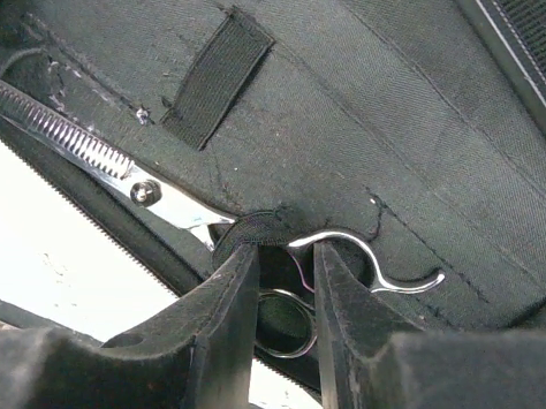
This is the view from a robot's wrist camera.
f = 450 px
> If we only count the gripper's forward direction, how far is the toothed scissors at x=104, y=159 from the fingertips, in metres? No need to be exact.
Roughly 0.03 metres.
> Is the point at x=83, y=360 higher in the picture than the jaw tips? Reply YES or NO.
NO.
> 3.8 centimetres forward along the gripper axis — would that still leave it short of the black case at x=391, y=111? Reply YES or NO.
NO.
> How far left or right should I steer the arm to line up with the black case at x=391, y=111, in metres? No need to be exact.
Right 0.03 metres.
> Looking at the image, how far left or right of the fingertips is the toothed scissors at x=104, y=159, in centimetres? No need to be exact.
Left 6 centimetres.
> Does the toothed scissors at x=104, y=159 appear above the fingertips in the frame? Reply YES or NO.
YES.
